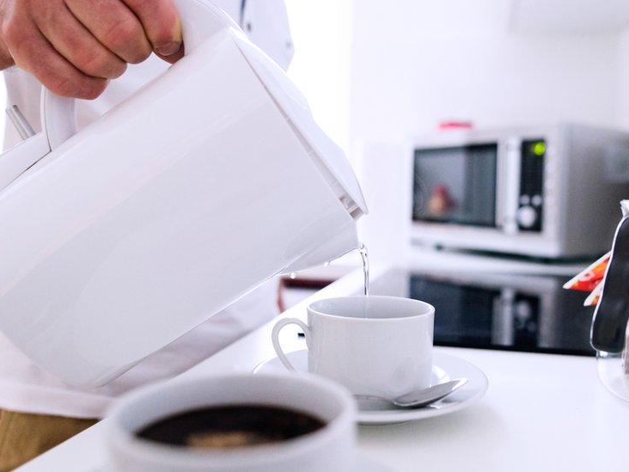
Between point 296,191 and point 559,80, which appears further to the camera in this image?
point 559,80

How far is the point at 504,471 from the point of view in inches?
13.6

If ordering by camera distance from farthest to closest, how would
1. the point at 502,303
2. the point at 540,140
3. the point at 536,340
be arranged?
the point at 540,140
the point at 502,303
the point at 536,340

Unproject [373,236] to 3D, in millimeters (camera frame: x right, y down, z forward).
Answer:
(158, 0, 1562)

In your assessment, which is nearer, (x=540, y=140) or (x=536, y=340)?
(x=536, y=340)

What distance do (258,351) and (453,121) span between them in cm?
137

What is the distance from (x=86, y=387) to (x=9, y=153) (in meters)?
0.18

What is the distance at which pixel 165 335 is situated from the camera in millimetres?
425

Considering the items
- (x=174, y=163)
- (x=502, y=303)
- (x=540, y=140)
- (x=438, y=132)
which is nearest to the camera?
(x=174, y=163)

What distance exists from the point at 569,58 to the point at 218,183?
163cm

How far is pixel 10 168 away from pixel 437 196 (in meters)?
1.25

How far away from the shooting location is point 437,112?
1862 millimetres

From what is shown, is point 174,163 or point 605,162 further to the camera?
point 605,162

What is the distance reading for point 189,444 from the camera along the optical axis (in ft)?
0.74

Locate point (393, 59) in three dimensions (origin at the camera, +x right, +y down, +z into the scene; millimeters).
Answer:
(260, -576, 1906)

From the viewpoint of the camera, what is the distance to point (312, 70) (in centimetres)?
203

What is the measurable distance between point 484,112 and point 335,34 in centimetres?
58

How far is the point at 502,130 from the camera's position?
1.37 m

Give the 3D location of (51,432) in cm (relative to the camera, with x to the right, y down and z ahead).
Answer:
(-33, 24, 75)

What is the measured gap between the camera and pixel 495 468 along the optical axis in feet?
1.15

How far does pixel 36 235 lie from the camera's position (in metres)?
0.39

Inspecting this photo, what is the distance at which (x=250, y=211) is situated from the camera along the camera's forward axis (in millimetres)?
379

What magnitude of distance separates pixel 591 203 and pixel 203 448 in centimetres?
129
